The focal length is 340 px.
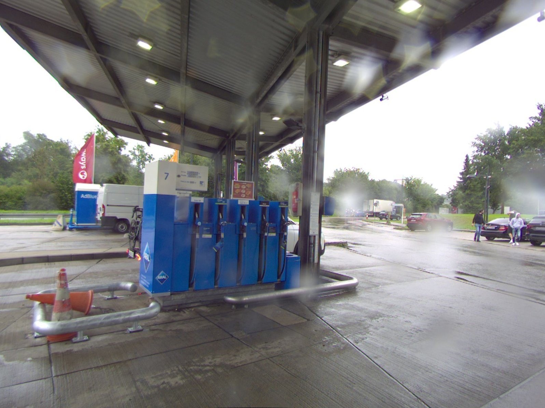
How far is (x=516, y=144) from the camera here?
4805 cm

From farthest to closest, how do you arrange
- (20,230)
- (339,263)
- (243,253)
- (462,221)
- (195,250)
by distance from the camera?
1. (462,221)
2. (20,230)
3. (339,263)
4. (243,253)
5. (195,250)

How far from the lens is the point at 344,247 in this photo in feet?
40.2

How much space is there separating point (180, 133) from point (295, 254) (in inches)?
583

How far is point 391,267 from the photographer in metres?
8.38

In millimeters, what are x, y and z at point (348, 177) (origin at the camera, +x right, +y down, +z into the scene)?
(17010, -5592, 76638)

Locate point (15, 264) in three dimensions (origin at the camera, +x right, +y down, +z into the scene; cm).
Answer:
(-588, 132, 734)

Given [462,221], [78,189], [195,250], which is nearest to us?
[195,250]

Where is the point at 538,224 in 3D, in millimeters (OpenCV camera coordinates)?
(13411, 989, 17739)

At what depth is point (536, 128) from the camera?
45767 mm

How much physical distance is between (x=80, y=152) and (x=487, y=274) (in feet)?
86.9

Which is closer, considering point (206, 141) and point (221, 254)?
point (221, 254)

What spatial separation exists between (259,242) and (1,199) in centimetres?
4200

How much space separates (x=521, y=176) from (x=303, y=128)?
54.9 metres

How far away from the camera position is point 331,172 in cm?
7989

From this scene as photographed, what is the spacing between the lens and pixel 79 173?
81.9 feet

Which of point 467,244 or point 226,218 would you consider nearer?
point 226,218

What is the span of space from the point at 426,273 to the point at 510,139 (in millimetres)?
48056

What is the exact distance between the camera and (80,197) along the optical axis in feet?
59.2

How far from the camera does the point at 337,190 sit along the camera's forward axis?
76333 mm

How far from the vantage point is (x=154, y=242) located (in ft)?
14.7

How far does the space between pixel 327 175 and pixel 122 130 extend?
59017 millimetres

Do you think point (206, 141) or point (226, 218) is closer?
point (226, 218)
